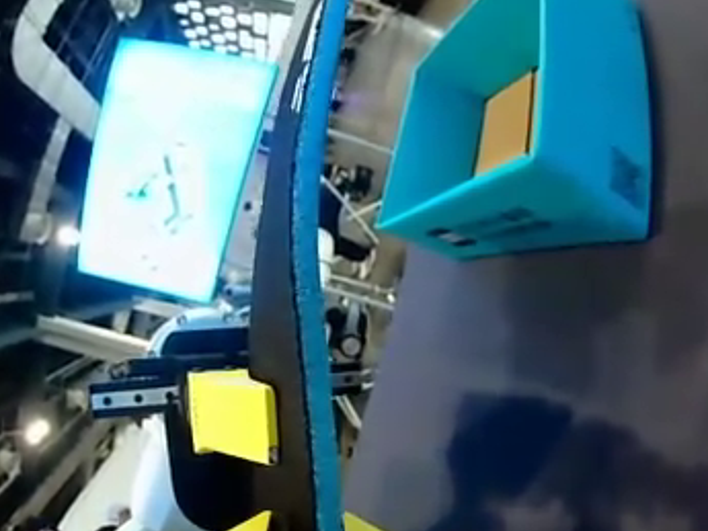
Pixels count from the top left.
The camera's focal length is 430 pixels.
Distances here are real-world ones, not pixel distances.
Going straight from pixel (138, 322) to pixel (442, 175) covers 640 centimetres.
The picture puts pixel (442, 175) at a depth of 66 centimetres.
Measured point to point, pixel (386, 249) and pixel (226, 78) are 238 centimetres apart.
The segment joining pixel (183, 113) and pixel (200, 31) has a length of 606 centimetres.
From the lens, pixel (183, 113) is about 147 centimetres away.
